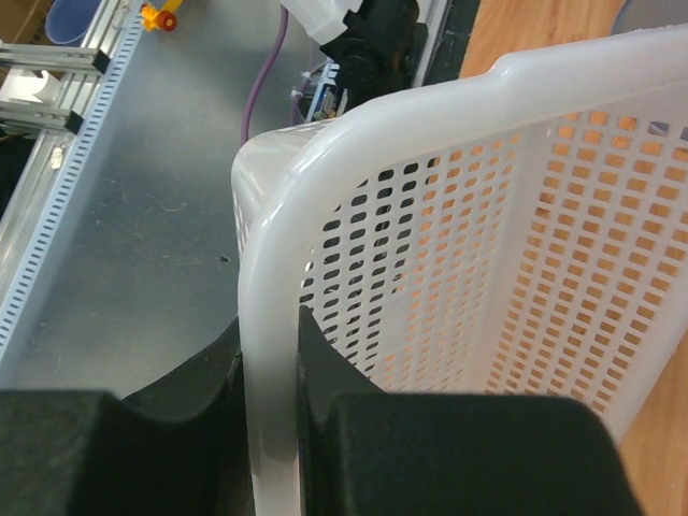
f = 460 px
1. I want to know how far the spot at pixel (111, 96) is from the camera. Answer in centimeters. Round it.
68 cm.
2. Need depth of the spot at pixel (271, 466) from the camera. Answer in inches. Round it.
The spot at pixel (271, 466) sits about 4 in away.
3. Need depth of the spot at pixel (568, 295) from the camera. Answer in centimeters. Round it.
It's about 31 cm away.
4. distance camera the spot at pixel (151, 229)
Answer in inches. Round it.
About 23 in from the camera.
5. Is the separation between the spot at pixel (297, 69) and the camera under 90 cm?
yes
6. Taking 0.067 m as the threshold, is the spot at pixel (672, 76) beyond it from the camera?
yes
